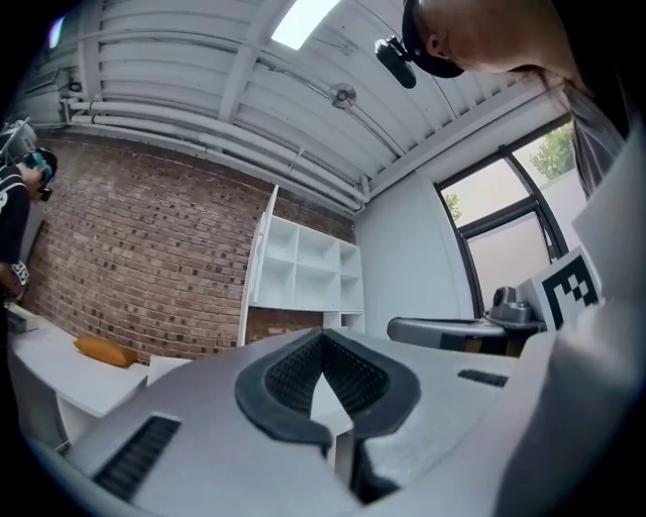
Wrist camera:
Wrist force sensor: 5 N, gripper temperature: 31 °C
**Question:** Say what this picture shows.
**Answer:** A wide-angle view from a gripper's camera shows a room with a brick wall, white shelving, a window and two people wearing head-mounted gear.

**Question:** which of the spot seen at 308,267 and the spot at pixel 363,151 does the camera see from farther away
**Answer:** the spot at pixel 363,151

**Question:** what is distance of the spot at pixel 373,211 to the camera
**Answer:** roughly 2.00 m

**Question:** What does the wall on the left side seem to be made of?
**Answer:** Brick

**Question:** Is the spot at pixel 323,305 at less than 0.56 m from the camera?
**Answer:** no

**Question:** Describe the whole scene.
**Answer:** The camera looks past a grey gripper with dark, textured jaws into a room with a brick wall, an empty white shelf unit and a white ceiling with exposed pipes. One person leans in at the upper right and another stands at the left edge by a white table with an orange object on it. A dark-framed window is on the right, with a black-and-white square marker in front of it.

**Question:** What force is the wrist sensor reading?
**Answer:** 5 N

